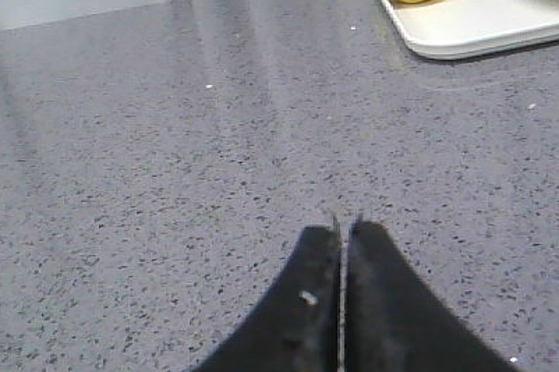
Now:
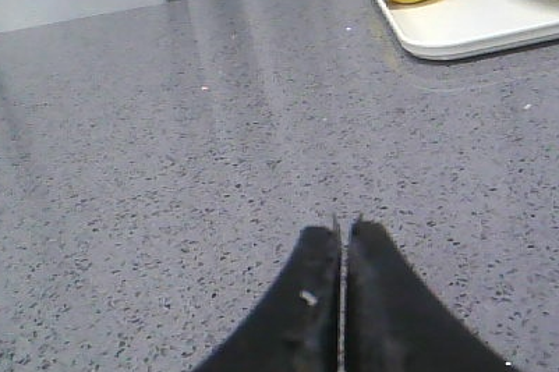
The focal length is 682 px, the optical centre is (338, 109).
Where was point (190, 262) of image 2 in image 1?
[196, 258]
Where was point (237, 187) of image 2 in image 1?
[243, 184]
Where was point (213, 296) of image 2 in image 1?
[220, 291]
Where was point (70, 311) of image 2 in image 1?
[77, 306]
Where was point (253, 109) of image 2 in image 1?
[257, 107]
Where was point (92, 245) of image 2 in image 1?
[99, 241]
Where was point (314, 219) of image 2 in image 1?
[318, 217]
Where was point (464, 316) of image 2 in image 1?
[470, 313]
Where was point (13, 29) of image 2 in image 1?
[17, 27]
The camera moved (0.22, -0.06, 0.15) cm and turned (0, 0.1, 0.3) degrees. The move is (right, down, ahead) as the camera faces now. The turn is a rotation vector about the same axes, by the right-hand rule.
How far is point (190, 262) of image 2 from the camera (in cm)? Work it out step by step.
Match in image 1: (196, 258)
Lens distortion: small
Without the rotation = (196, 258) rotated by (0, -0.1, -0.3) degrees = (196, 259)
Parallax in x = 196 − 190 = 6 px, too small to triangulate
Depth ≈ 27.1 cm
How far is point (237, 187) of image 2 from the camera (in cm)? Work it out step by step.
Match in image 1: (243, 184)
Lens distortion: small
Without the rotation = (243, 184) rotated by (0, -0.1, -0.3) degrees = (242, 185)
Parallax in x = 242 − 237 = 5 px, too small to triangulate
Depth ≈ 31.9 cm
